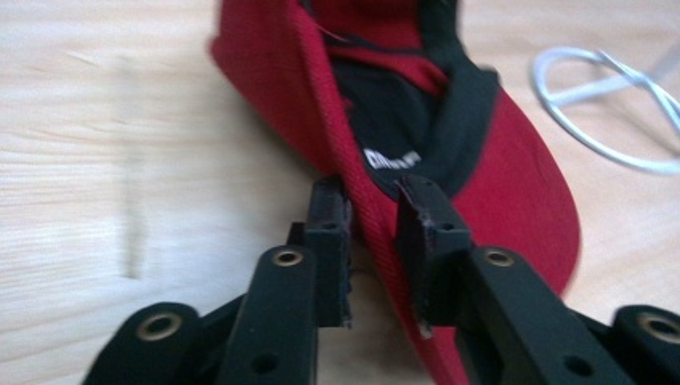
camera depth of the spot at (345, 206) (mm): 96
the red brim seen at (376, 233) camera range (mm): 101
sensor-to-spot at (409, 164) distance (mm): 201
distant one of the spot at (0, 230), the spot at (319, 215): spot at (0, 230)
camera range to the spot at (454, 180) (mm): 200
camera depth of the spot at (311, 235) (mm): 79
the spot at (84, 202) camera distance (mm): 158
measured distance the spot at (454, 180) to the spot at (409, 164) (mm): 27
